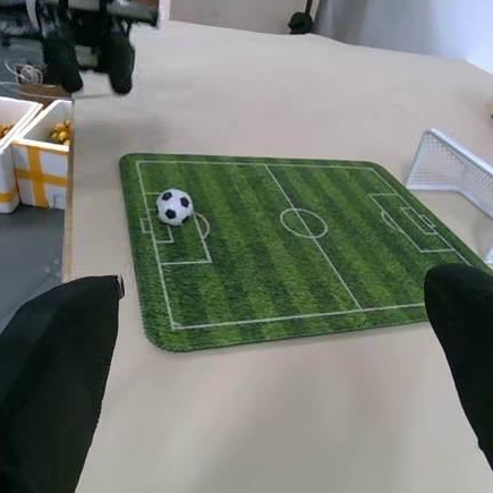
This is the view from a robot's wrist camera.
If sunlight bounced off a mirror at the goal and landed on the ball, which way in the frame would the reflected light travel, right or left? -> Left
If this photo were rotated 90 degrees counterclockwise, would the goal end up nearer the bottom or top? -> Top
